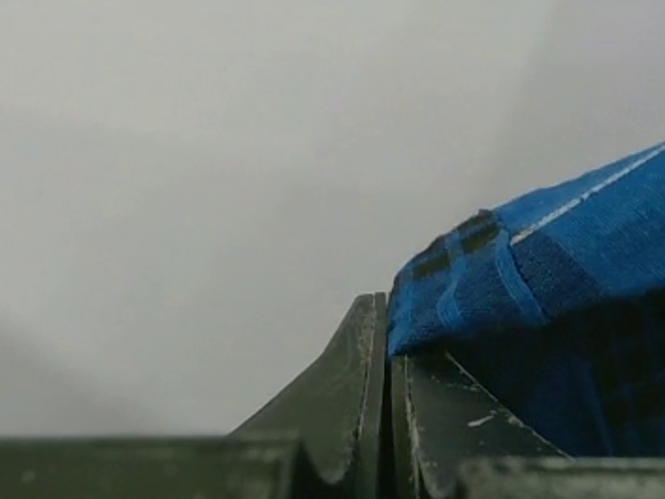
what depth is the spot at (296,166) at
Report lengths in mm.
801 millimetres
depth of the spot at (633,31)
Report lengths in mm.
876 millimetres
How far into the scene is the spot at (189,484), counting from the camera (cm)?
3.4 centimetres
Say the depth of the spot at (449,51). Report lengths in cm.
81.5 centimetres
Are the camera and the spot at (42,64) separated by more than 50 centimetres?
Yes
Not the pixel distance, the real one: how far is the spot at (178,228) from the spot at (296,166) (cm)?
14.1 centimetres
